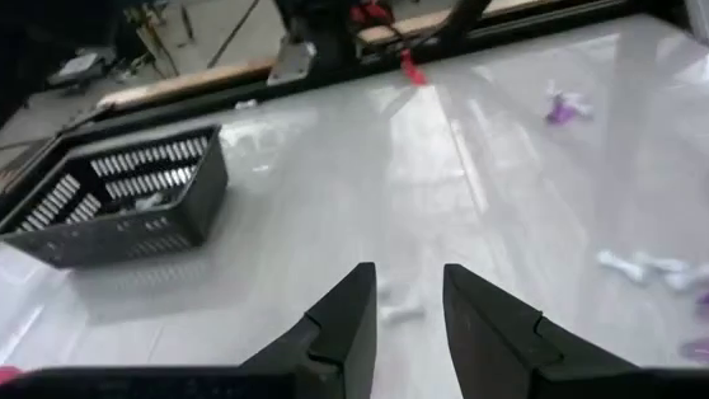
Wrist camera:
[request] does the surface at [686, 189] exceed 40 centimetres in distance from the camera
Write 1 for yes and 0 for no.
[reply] 0
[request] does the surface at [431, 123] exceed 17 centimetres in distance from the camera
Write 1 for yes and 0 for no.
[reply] 1
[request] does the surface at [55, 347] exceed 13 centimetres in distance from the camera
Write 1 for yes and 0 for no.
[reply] 1
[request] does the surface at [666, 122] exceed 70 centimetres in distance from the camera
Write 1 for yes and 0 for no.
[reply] 0
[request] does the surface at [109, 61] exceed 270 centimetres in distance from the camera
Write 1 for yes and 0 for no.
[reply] 1
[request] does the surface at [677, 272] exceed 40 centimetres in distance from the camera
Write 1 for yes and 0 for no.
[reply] 0
